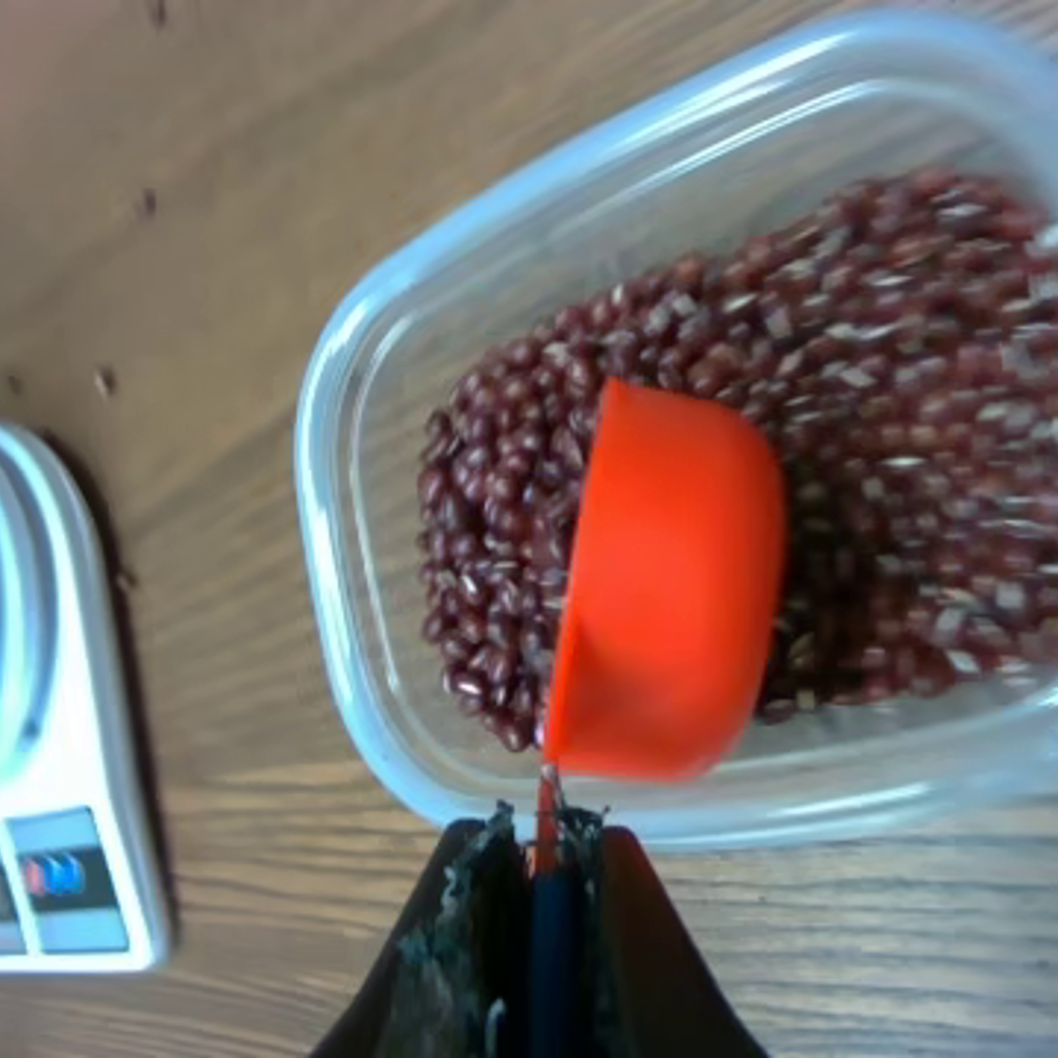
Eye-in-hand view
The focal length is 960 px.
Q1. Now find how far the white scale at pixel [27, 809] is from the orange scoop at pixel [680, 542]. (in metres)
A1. I'd say 0.341 m.

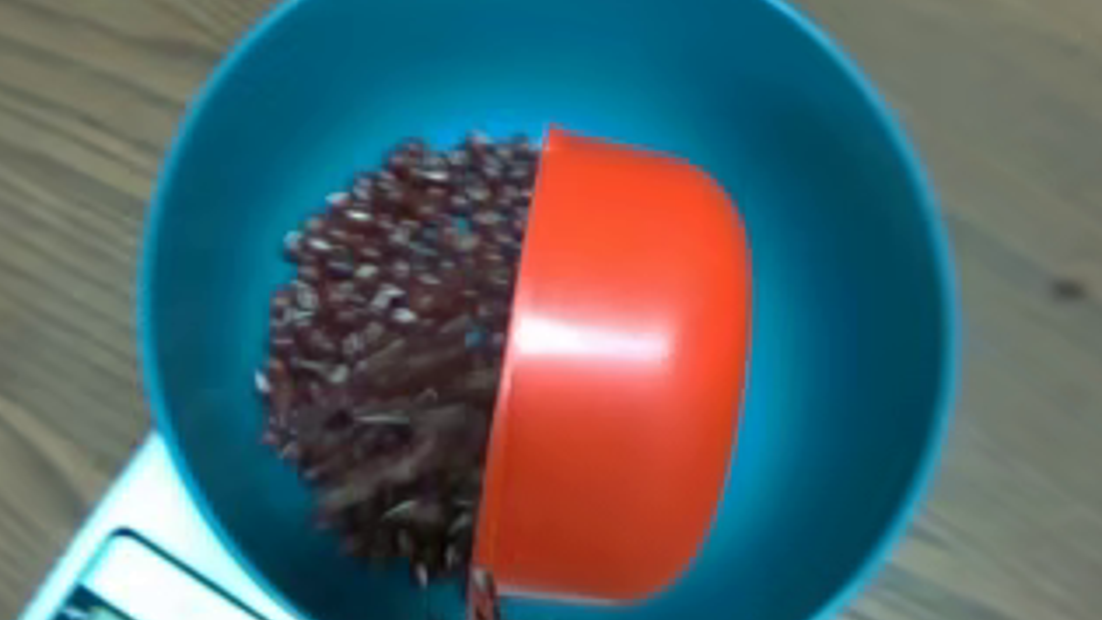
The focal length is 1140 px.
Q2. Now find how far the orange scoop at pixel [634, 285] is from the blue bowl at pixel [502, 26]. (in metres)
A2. I'd say 0.160 m.

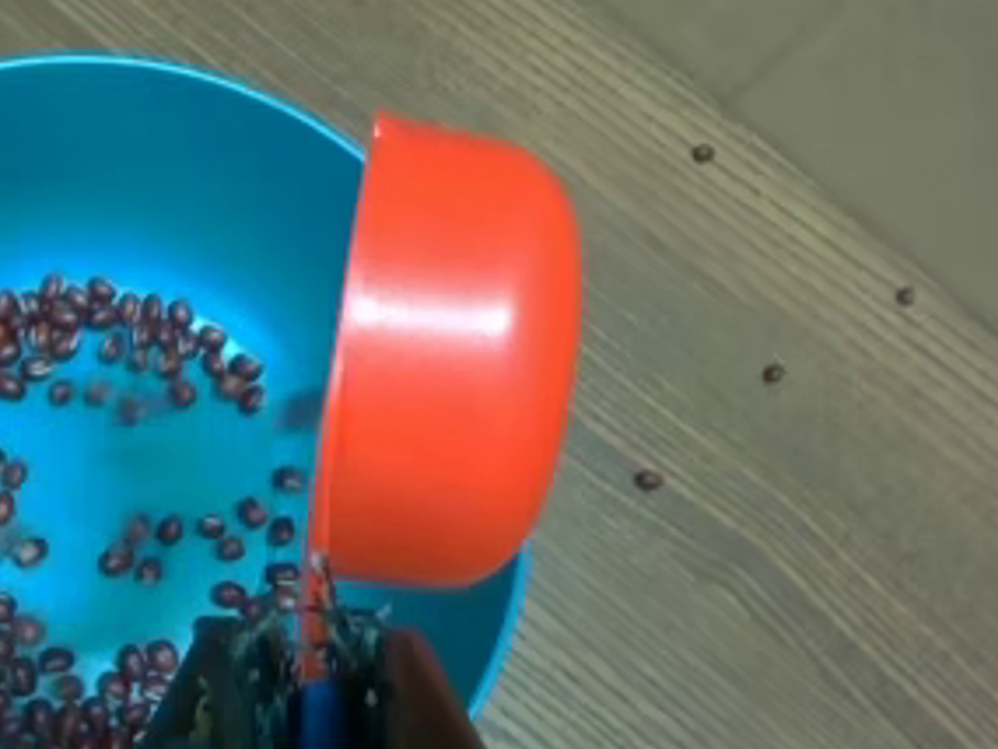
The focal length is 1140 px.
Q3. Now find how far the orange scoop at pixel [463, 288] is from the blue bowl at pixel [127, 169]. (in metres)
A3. I'd say 0.153 m.

